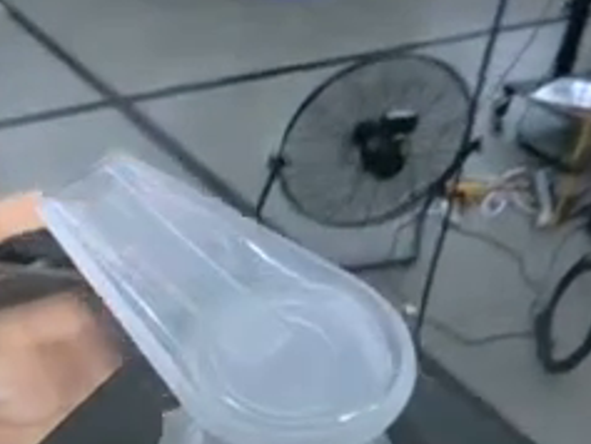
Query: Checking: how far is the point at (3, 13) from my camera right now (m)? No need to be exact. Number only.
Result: 3.9
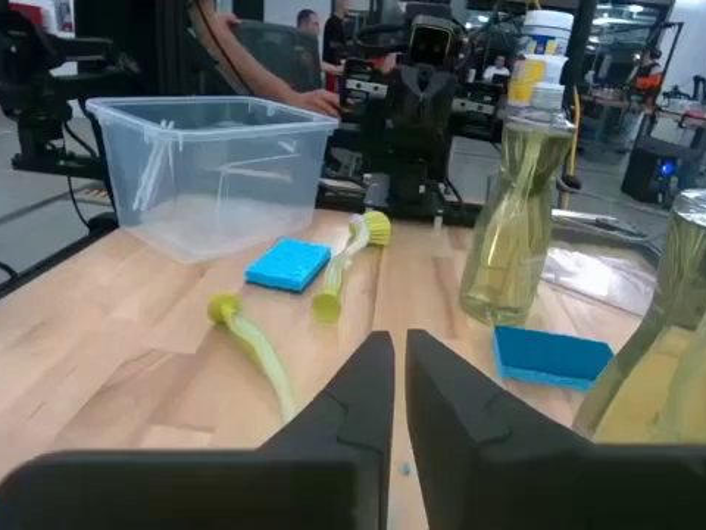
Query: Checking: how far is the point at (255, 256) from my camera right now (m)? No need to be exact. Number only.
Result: 0.6
